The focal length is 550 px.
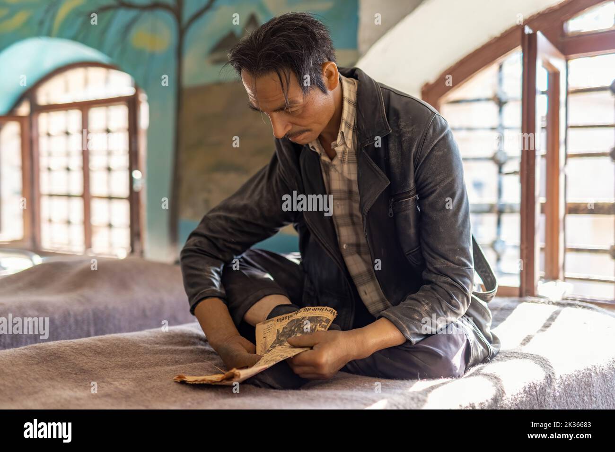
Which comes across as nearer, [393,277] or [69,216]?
[393,277]

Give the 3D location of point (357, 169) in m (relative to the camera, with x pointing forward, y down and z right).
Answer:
(1.40, -0.14, 0.13)

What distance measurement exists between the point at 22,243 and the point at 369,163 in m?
4.62

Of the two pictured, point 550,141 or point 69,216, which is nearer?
point 550,141

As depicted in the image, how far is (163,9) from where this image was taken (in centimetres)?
377

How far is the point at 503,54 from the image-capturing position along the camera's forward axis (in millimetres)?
2627

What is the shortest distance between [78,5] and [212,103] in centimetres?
153

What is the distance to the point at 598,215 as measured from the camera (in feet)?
8.23

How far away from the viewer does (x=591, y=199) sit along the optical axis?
251 centimetres

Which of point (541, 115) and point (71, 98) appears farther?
point (71, 98)

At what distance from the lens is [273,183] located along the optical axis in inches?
61.9

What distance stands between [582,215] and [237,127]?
76.3 inches

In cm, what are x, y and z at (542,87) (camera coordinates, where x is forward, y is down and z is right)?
(240, -61, 103)

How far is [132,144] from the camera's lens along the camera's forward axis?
160 inches

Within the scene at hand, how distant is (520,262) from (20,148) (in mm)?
4533

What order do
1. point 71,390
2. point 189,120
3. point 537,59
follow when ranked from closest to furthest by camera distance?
point 71,390 → point 537,59 → point 189,120

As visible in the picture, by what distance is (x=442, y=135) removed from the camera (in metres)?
1.30

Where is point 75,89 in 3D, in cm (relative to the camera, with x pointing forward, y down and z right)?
(463, -116, -196)

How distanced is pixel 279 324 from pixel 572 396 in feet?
2.32

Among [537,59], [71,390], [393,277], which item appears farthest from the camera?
[537,59]

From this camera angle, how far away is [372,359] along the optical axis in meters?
1.26

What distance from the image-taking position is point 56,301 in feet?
6.64

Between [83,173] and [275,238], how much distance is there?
7.39ft
